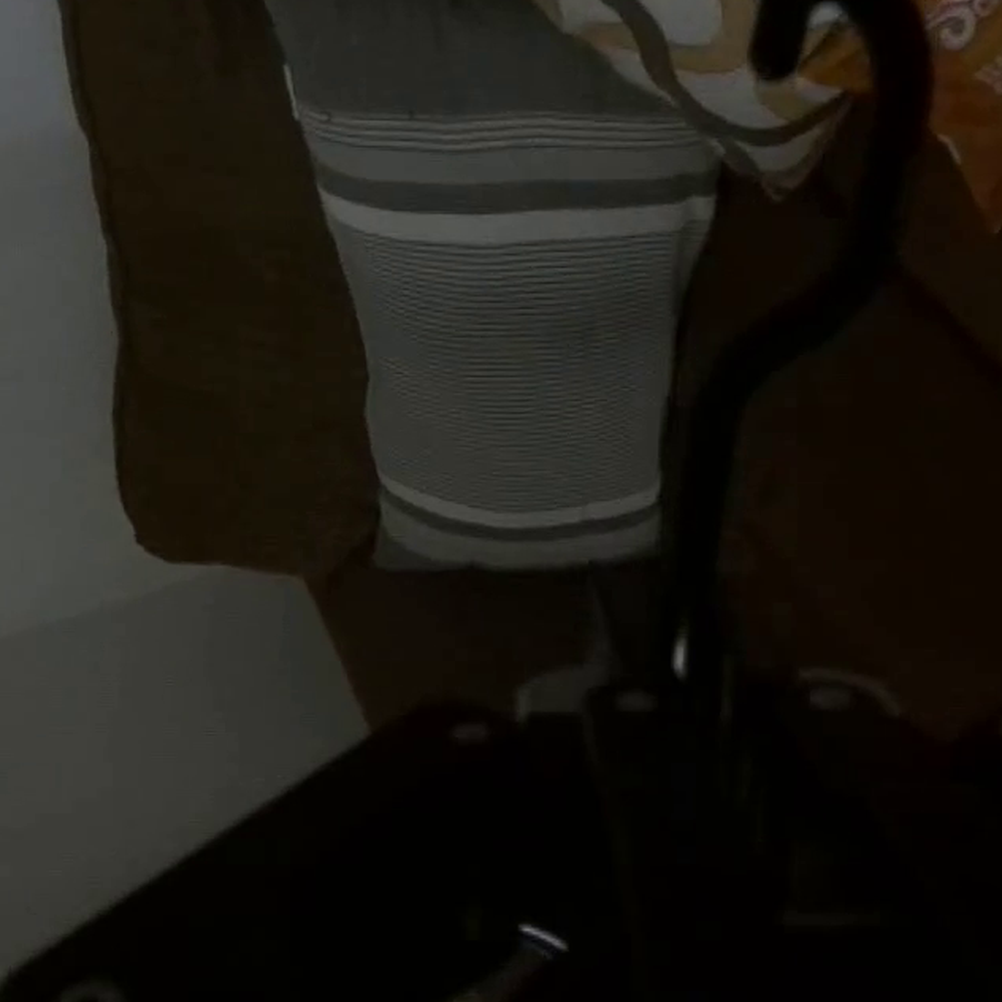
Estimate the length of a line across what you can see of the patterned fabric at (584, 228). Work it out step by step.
Actual size ~ 28.1 cm
Endpoints: (350, 278), (711, 202)
Size in the image = sqrt((711 - 350)**2 + (278 - 202)**2) = 369 px
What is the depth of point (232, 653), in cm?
168.8
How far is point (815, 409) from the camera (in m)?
0.82
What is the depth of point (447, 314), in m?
0.90
